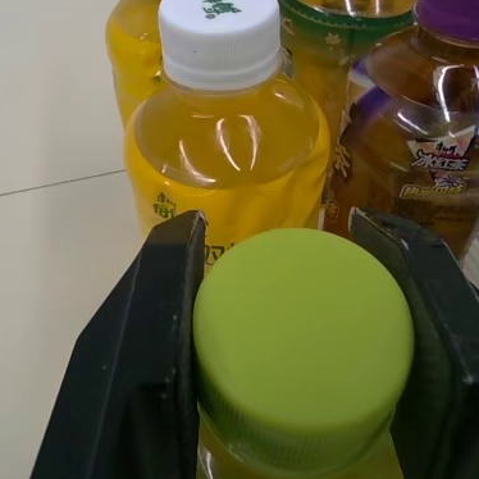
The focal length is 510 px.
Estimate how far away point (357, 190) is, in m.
0.178
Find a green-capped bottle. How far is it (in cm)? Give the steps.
Location: (301, 356)
Opposite edges: (196, 356), (413, 356)
Apparent size = 413 − 196 = 217 px
Real size ≈ 2.8 cm
Distance = focal length × real size / apparent size = 510 × 2.8 / 217 = 6.6 cm
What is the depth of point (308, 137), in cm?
14.0
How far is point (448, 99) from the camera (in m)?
0.145
